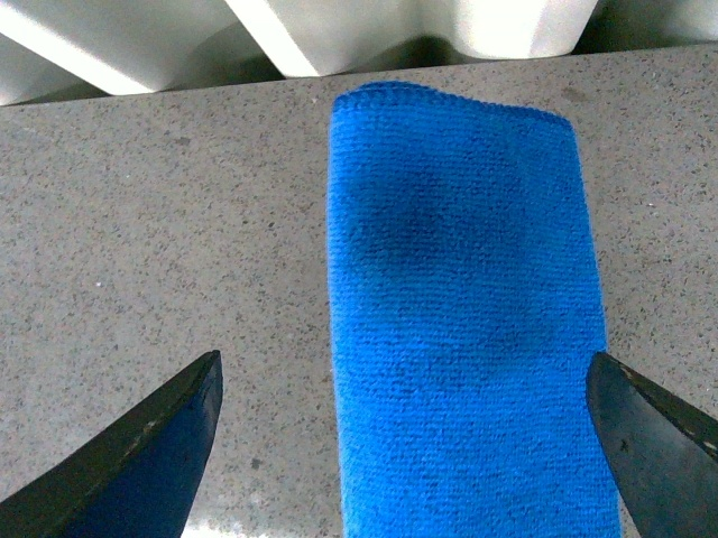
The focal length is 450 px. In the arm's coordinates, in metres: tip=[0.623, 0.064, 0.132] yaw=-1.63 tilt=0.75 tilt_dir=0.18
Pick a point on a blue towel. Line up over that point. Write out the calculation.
Blue towel: pixel (467, 313)
Spot straight below the gripper: (414, 368)
Error right in the picture ≈ 0.018 m
Error up in the picture ≈ 0.019 m
Picture right, in the arm's axes = (cos(yaw), sin(yaw)) = (cos(-1.63), sin(-1.63)) = (-0.059, -0.998)
Picture up, in the arm's axes = (-sin(yaw), cos(yaw)) = (0.998, -0.059)
Move = error right × picture right + error up × picture up = 0.018 × (-0.059, -0.998) + 0.019 × (0.998, -0.059) = (0.018, -0.019) m
Goal = tip + move = (0.623, 0.064) + (0.018, -0.019) = (0.641, 0.045) m
Length of the move = √(0.018² + (-0.019)²) = 0.026 m
Lined up before moving (within 0.02 m)? 0.026 ≥ 0.02, so no
